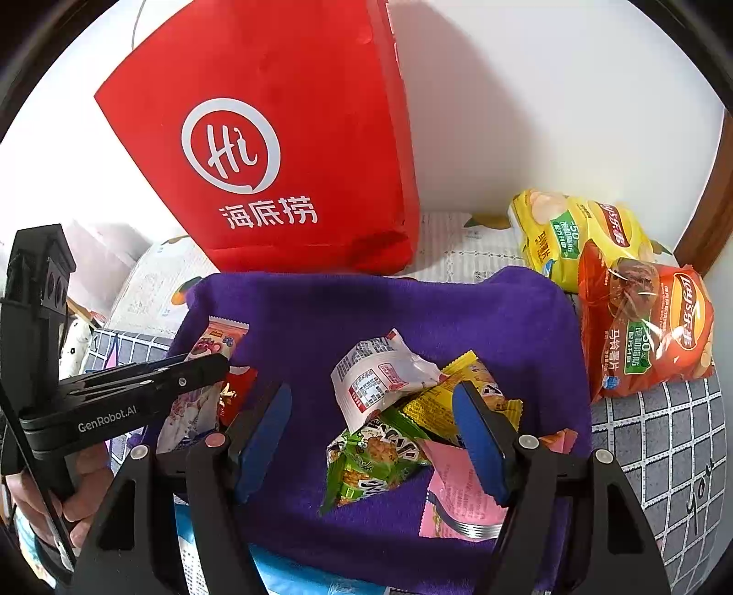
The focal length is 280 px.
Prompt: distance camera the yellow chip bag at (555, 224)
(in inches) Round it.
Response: ~8 inches.

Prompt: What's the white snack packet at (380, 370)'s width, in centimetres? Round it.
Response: ~7 centimetres.

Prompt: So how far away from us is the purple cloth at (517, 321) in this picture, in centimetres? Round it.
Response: ~19 centimetres.

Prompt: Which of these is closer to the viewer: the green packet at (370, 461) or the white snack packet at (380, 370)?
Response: The green packet.

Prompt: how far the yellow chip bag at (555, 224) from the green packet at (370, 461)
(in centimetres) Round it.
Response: ~23 centimetres.

